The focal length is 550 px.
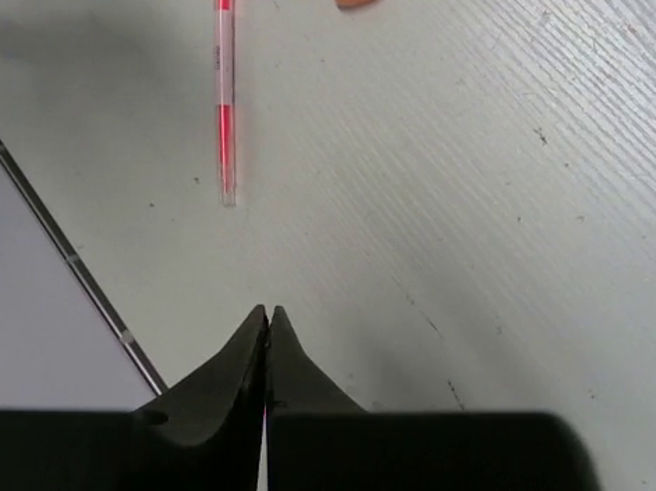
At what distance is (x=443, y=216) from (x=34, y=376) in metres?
0.296

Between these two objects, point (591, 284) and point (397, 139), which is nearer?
point (591, 284)

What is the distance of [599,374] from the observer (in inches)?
9.54

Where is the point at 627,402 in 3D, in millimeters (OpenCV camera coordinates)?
(128, 68, 240)

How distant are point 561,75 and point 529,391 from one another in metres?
0.139

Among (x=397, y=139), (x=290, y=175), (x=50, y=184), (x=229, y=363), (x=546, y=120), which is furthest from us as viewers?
(x=50, y=184)

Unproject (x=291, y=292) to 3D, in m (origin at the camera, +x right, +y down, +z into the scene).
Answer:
(-0.020, 0.025, 0.290)

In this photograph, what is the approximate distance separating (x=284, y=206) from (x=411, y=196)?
0.067 meters

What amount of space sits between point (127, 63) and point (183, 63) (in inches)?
1.55

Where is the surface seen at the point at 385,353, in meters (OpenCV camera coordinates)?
(0.028, 0.055, 0.275)

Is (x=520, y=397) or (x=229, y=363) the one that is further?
(x=520, y=397)

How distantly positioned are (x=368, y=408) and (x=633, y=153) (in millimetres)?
167

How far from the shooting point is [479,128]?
0.818 ft

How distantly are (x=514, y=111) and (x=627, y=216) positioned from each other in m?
0.064

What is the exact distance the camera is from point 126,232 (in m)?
0.325

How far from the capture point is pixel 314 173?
0.279 meters

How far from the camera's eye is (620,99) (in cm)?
23.0

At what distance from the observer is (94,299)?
0.339 metres

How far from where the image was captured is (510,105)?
24.4cm

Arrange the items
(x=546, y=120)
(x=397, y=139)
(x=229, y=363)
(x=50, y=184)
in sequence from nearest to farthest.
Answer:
(x=229, y=363) → (x=546, y=120) → (x=397, y=139) → (x=50, y=184)

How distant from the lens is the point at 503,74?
244 mm

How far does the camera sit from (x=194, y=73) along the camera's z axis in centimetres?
29.7

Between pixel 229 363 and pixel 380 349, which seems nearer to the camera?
pixel 229 363
